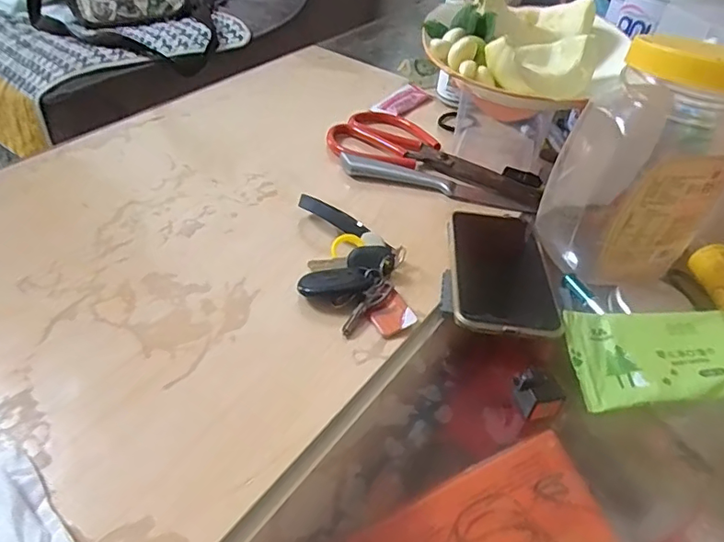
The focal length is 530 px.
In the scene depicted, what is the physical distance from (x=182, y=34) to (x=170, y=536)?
99.8 centimetres

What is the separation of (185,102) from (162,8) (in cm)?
62.6

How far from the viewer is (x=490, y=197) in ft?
1.71

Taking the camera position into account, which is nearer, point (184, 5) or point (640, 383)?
point (640, 383)

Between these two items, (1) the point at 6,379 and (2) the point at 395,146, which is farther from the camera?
(2) the point at 395,146

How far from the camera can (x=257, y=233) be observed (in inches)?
18.27

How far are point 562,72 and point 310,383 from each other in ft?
1.09

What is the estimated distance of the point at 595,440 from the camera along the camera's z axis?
1.570ft

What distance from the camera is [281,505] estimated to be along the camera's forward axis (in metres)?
0.30

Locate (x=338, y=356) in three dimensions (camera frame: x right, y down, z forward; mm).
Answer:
(-17, 60, 368)

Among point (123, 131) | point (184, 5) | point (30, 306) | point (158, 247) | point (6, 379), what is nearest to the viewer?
point (6, 379)

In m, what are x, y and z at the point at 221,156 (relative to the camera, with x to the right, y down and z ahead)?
(-0.150, -0.122, 0.555)

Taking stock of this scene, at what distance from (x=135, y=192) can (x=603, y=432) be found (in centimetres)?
49.4

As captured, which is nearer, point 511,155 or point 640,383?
point 640,383

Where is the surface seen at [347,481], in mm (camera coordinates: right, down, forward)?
(-9, 122, 304)

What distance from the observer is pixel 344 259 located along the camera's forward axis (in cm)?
43.0

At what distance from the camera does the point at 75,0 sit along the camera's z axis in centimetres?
104.8

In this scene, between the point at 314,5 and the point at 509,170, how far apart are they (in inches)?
36.02

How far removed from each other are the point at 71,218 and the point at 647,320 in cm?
48.1

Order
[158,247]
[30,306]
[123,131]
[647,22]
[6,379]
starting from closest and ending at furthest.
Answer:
[6,379] → [30,306] → [158,247] → [647,22] → [123,131]

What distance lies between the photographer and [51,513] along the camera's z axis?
0.909ft

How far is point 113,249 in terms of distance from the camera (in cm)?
43.6

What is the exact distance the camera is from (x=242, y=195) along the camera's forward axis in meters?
0.50
